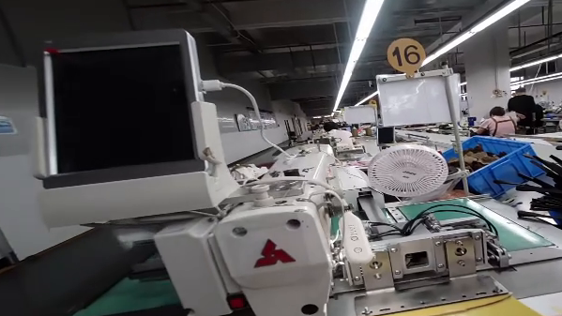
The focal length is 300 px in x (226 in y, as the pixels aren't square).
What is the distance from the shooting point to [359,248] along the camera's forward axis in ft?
1.071

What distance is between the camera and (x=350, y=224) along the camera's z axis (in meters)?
0.367

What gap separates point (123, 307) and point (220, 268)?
1.471 feet

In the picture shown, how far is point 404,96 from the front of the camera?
948mm

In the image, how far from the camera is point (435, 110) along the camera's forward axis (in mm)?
956

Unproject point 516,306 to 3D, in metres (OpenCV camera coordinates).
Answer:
(0.315, 0.271, 0.329)

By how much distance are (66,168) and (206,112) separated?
0.154m

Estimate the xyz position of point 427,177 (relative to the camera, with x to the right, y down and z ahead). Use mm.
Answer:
(310, 55, 580)

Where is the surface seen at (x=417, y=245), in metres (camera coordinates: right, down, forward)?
(0.208, 0.179, 0.418)

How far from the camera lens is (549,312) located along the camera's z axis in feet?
0.997

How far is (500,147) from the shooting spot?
134.6cm

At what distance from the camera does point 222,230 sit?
305mm

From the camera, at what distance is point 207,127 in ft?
1.091

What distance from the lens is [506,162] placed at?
114.1cm
